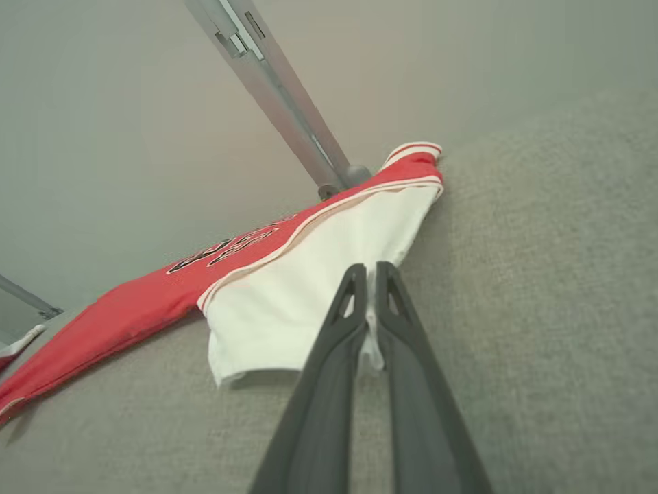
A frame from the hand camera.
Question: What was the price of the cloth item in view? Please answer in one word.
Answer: Unknown

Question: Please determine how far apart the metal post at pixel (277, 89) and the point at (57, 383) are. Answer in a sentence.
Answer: The straight-line distance between the metal post at pixel (277, 89) and the point at (57, 383) is 416 mm.

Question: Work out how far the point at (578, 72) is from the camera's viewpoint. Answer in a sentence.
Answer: The estimated depth of the point at (578, 72) from the camera is 403 mm.

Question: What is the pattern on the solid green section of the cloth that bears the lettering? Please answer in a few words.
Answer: That section is red, not green.

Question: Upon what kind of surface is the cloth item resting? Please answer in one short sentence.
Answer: It is resting on a grey, textured surface that resembles fabric.

